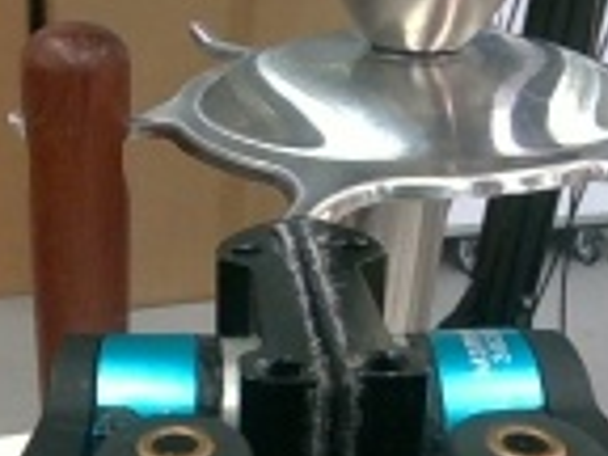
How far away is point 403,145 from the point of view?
12.6cm

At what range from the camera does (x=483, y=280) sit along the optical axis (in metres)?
1.555

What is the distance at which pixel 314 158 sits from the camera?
5.09 inches

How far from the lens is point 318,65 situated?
161 millimetres

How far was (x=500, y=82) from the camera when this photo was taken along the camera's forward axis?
150 millimetres

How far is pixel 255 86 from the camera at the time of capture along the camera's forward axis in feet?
0.519

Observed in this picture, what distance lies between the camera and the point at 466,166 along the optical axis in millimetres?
126

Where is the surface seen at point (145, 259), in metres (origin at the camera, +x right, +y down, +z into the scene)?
(-0.357, 0.071, 2.027)

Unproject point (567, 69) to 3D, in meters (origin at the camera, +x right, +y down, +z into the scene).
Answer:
(0.042, -0.026, 0.156)

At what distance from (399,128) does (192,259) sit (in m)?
1.964

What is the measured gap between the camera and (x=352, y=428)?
0.084m

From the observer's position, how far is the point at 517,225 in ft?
4.956

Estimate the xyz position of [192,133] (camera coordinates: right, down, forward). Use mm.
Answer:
(-19, -15, 150)
